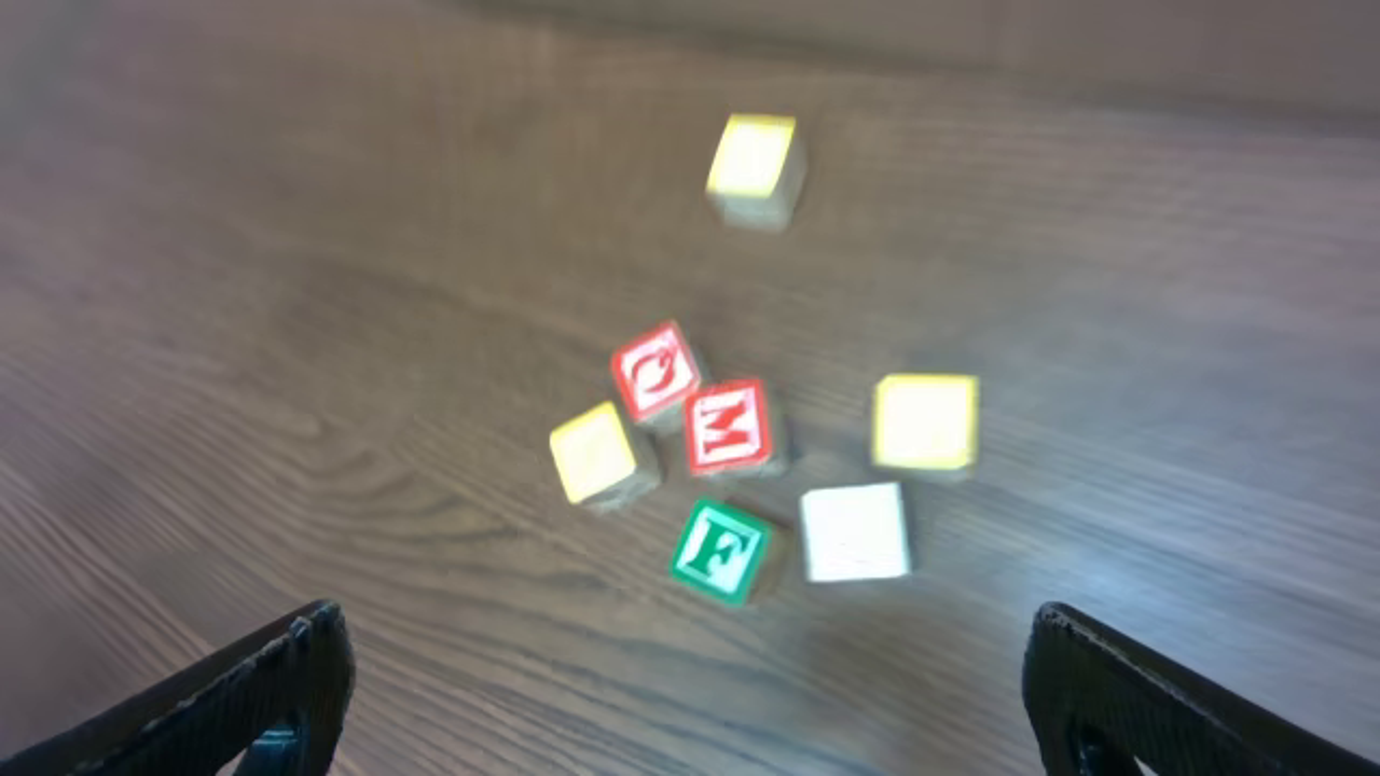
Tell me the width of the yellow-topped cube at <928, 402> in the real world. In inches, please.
1.3 in
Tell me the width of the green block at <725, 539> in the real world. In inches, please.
1.1 in
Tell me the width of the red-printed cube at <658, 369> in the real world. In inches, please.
1.3 in
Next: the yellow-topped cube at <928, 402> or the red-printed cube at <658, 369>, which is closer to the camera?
The yellow-topped cube
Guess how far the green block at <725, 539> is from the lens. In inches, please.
9.5 in
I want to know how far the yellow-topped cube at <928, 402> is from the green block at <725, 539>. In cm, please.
8.3 cm
